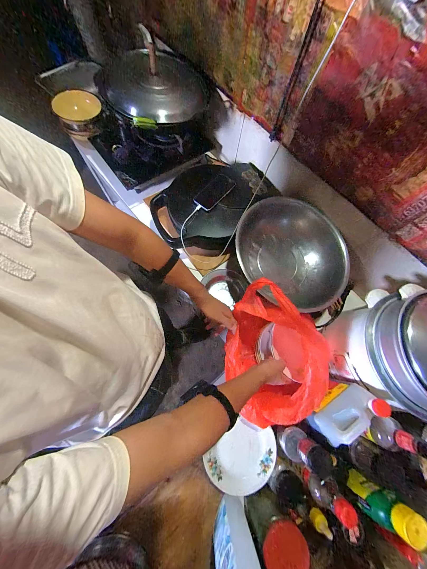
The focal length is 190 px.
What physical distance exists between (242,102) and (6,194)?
0.769 m

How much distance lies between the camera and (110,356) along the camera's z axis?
303 mm

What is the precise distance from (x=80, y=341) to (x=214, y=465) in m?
0.512

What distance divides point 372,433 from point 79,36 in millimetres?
1814

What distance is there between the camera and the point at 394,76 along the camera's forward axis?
0.385 meters

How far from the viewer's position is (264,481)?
503mm

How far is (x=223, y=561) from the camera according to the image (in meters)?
0.394

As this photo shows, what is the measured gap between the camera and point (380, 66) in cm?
39.0

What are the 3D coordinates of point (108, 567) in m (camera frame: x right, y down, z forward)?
(-0.234, 0.630, 0.428)

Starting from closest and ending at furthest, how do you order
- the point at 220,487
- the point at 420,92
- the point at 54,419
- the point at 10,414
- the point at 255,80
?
the point at 10,414 < the point at 54,419 < the point at 420,92 < the point at 220,487 < the point at 255,80

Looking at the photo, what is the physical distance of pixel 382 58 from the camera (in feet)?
1.257

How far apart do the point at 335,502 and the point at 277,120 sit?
1001 mm

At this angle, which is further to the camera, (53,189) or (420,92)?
(420,92)

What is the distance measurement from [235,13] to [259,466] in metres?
1.233

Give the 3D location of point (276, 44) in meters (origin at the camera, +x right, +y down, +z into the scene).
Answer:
(0.161, -0.612, 0.489)

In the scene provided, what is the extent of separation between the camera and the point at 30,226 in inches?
8.56

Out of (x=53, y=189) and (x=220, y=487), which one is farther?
(x=220, y=487)

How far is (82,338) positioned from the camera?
0.257 meters

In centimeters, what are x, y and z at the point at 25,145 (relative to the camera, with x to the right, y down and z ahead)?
(-22.0, -16.3, 22.5)

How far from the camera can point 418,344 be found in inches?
17.97

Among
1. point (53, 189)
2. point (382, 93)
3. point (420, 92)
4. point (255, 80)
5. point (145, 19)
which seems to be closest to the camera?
point (53, 189)

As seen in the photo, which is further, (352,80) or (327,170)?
(327,170)

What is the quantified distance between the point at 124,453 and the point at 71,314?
183 mm
